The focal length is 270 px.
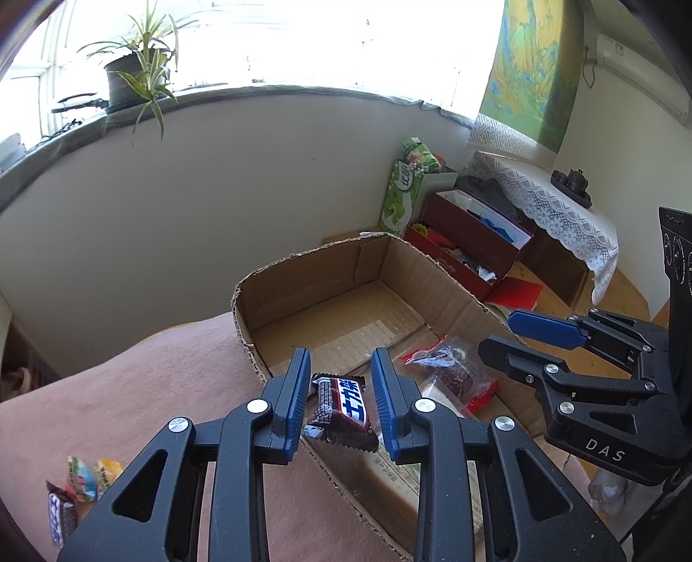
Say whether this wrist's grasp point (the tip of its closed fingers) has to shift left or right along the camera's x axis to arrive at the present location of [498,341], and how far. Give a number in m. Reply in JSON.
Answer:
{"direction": "right", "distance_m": 0.086}

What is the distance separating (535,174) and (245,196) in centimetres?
118.0

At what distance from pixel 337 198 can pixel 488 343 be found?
647 millimetres

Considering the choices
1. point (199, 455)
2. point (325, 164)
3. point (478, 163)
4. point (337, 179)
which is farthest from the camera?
point (478, 163)

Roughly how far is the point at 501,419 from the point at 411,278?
0.200 m

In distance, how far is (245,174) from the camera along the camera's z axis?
0.514 m

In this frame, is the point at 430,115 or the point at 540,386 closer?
the point at 540,386

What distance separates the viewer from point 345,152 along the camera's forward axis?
618 millimetres

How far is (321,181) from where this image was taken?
25.34 inches

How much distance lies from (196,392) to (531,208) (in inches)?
43.14

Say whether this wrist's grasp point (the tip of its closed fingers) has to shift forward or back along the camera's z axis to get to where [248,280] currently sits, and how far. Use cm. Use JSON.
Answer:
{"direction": "forward", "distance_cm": 6.1}

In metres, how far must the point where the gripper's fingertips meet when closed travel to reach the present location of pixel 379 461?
0.067

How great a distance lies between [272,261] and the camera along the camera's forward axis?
72.1 cm

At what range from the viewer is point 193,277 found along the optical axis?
1.949 feet

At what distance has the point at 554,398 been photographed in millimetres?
80

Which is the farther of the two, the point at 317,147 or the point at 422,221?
the point at 422,221

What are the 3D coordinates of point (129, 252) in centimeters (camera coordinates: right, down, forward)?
(-46.1, -7.6, 44.3)

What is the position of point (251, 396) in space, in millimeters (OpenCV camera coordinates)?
(-71, 86, 187)

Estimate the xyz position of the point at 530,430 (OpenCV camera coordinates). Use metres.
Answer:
(0.173, 0.132, 0.171)

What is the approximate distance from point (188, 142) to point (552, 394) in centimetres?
59.2

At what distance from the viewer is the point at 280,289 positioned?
0.222 m

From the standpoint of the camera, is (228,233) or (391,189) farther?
(391,189)

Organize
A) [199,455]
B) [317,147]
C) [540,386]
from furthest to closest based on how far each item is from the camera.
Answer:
1. [317,147]
2. [540,386]
3. [199,455]

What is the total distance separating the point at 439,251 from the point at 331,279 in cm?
52.4

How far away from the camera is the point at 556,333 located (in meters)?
0.129

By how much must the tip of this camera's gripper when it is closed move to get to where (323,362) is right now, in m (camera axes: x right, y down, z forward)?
(-0.015, 0.028, 0.083)

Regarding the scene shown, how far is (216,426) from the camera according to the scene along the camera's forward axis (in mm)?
71
